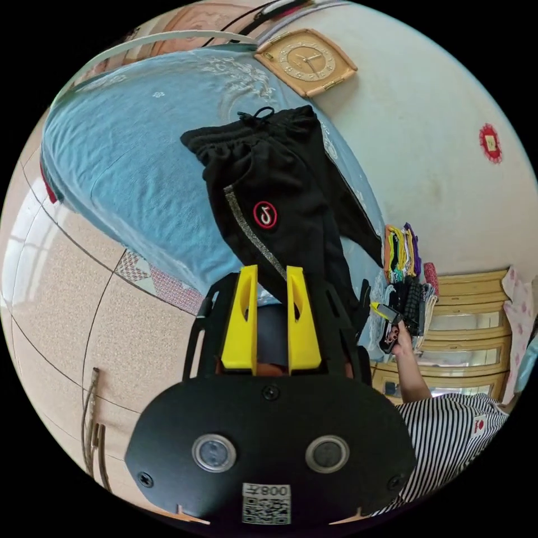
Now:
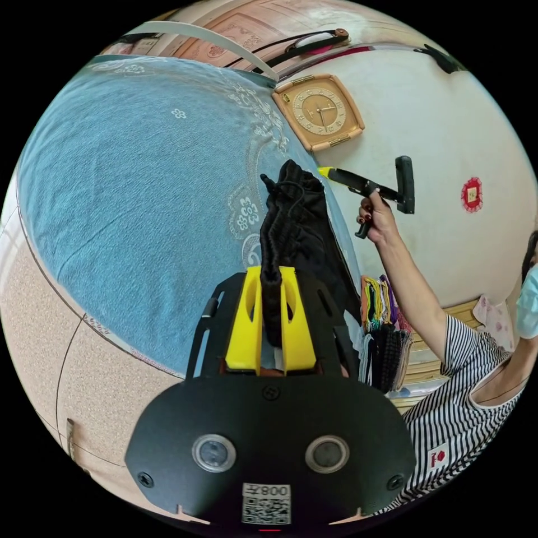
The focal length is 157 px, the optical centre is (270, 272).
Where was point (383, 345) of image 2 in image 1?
[404, 297]
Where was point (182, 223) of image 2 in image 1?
[164, 149]
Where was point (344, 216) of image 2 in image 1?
[358, 160]
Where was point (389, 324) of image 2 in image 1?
[413, 276]
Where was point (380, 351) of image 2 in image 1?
[401, 303]
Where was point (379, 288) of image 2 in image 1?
[403, 237]
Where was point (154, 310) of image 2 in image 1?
[142, 193]
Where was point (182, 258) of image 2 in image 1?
[162, 166]
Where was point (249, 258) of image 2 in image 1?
hidden
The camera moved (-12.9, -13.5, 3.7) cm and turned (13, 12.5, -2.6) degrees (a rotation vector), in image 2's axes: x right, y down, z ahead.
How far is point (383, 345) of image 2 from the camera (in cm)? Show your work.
In image 1: (404, 297)
Lens distortion: too large to triangulate
Estimated depth ~ 98.6 cm
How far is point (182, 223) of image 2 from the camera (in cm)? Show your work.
In image 1: (164, 149)
Lens distortion: too large to triangulate
Estimated depth ~ 15.6 cm
